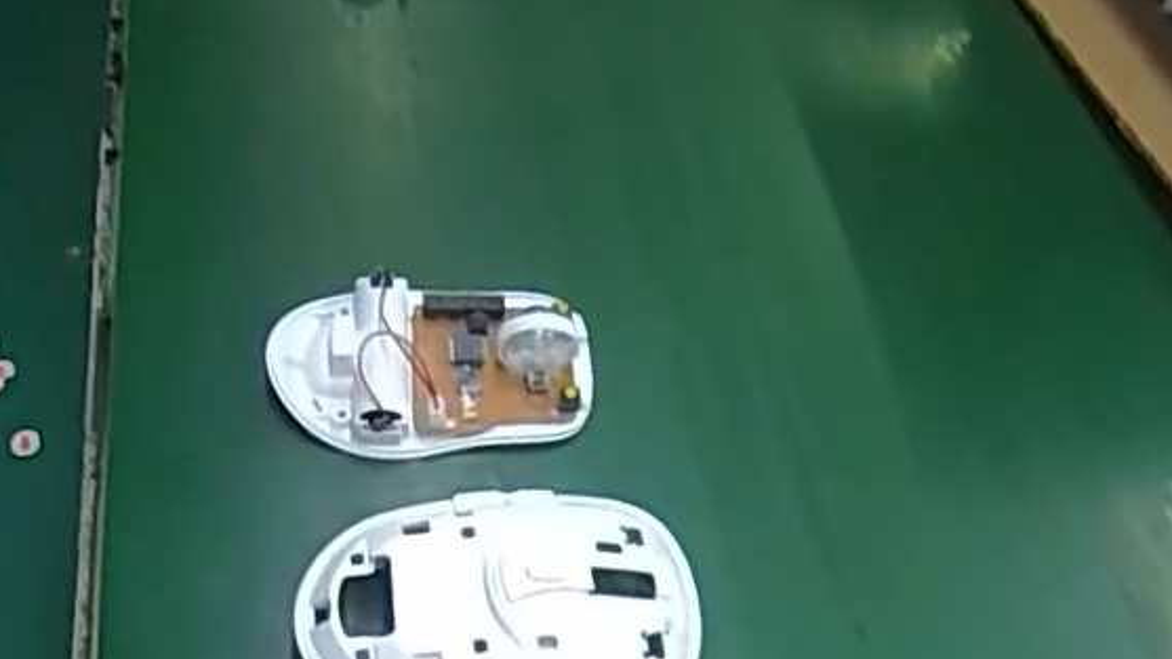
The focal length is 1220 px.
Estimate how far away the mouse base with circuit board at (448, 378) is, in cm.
36.7
